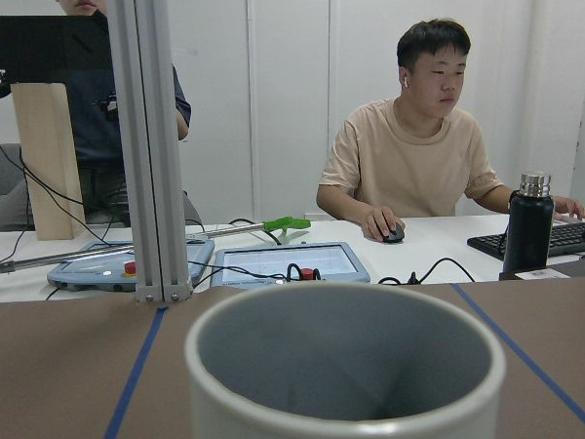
**Given the spot at (530, 236) and the spot at (177, 204), return the one farther from the camera.
[1] the spot at (177, 204) [2] the spot at (530, 236)**
2

**Order the spot at (386, 189) and the spot at (216, 429) by distance to the camera: which is closest?
[1] the spot at (216, 429) [2] the spot at (386, 189)**
1

**Quick check: how far is the spot at (493, 220) from the spot at (386, 189)?
[1] 2.2 ft [2] 1.1 ft [3] 0.5 ft**
2

**How far does the camera sit from the spot at (489, 92)?
[1] 30.8 ft [2] 15.4 ft [3] 7.7 ft [4] 3.9 ft**
3

**How much distance separates the camera from the spot at (554, 139)?
[1] 14.0 ft [2] 6.7 ft**
2

**How far does the camera sit from the spot at (493, 220)?
[1] 1.4 ft [2] 2.4 ft [3] 4.3 ft**
3

**Quick check: how far is the spot at (216, 429) from the spot at (177, 204)?
[1] 2.4 ft [2] 1.6 ft [3] 1.0 ft**
2

